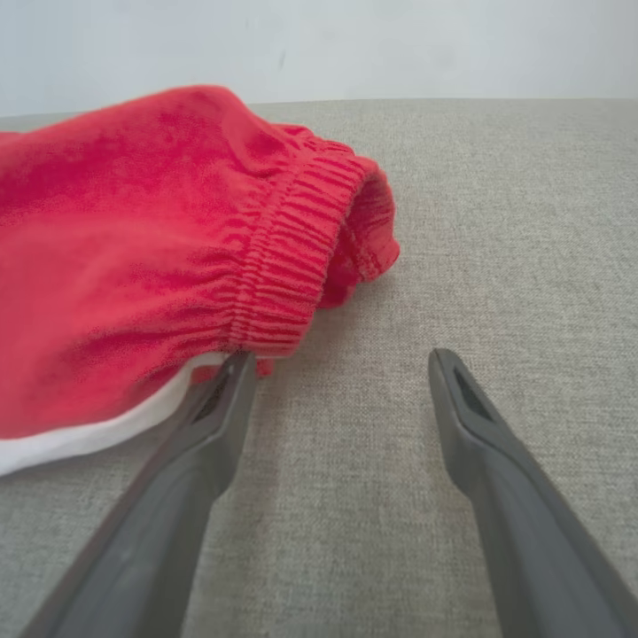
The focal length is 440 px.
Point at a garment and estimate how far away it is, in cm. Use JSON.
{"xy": [50, 267], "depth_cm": 11.1}
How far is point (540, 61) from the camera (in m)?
0.474
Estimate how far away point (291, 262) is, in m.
0.103
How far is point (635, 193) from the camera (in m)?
0.206
